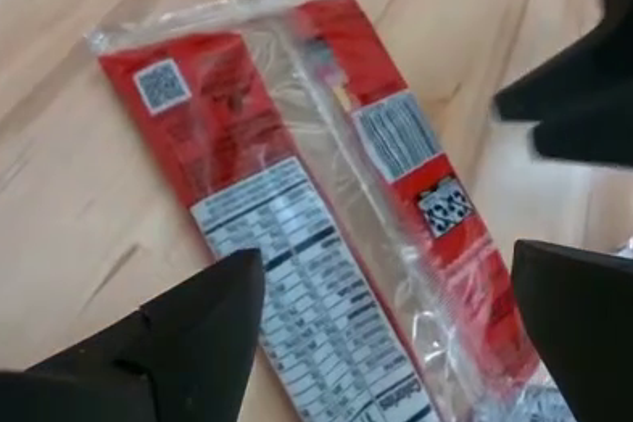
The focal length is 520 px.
Q1. Q: lateral offset of the popcorn bags at x=319, y=219 from the end effector's fingertips.
A1. left 17 millimeters

Q2. In the approach direction, what's the distance between the fingertips and the popcorn bags at x=319, y=219?
A2. 62 millimeters

